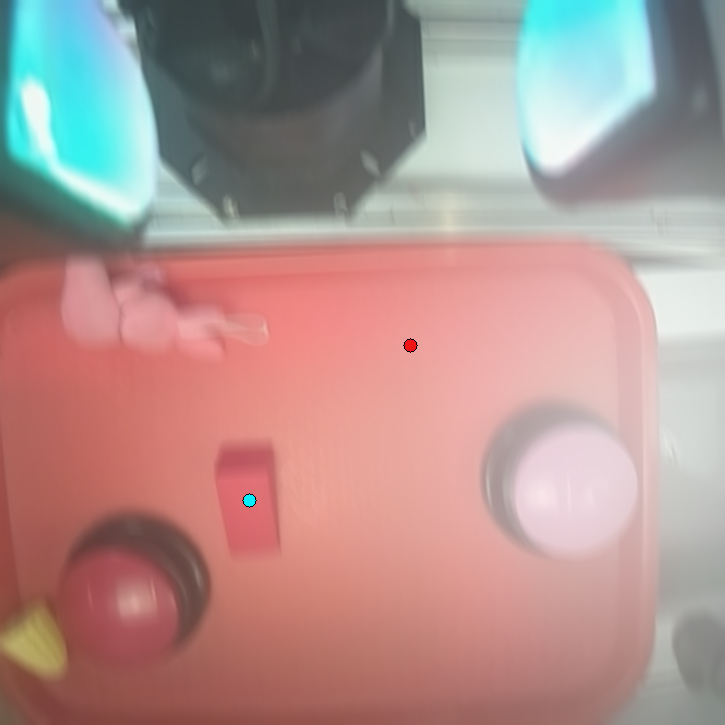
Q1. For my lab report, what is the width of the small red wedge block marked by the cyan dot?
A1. The width of the small red wedge block marked by the cyan dot is 1.3 inches.

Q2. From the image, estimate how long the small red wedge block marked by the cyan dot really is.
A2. At its longest, the small red wedge block marked by the cyan dot measures roughly 2.5 inches.

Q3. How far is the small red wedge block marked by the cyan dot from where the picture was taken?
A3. The camera is separated from the small red wedge block marked by the cyan dot by 10.9 inches.

